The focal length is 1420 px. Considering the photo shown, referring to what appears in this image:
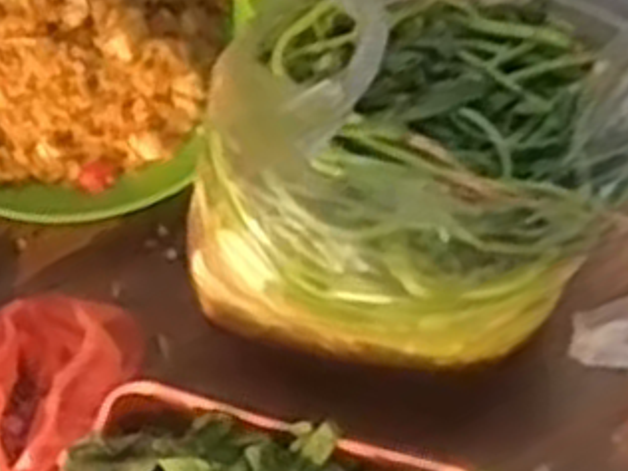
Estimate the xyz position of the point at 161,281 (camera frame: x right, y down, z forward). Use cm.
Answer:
(-7.7, 2.3, 71.6)

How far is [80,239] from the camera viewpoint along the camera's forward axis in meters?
0.705

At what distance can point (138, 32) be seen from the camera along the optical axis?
711mm

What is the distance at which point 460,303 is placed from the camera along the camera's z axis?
0.610 metres

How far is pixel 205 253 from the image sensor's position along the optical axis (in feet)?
2.157

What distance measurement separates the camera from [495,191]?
1.898ft

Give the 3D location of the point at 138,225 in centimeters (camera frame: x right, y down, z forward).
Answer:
(-8.8, -0.5, 71.1)

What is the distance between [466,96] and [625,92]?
0.062 m

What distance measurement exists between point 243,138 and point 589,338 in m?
0.168

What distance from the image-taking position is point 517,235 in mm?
591

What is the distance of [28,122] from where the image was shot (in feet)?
2.278

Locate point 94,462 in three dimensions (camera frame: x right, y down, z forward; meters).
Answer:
(-0.093, 0.096, 0.596)

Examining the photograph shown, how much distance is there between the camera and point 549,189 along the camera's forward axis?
58.7 centimetres

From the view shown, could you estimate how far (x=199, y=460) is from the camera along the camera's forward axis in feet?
1.963

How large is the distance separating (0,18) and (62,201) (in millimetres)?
96
